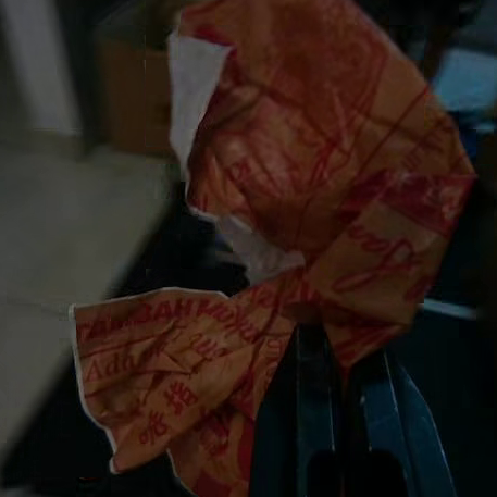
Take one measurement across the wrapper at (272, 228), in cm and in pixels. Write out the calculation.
Real size ~ 12.0 cm
Edge pixels: (175, 474), (360, 11)
Apparent size = sqrt((360 - 175)**2 + (474 - 11)**2) = 499 px
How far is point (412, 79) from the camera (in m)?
0.083
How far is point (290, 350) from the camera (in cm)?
8.4
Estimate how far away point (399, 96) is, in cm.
8.3
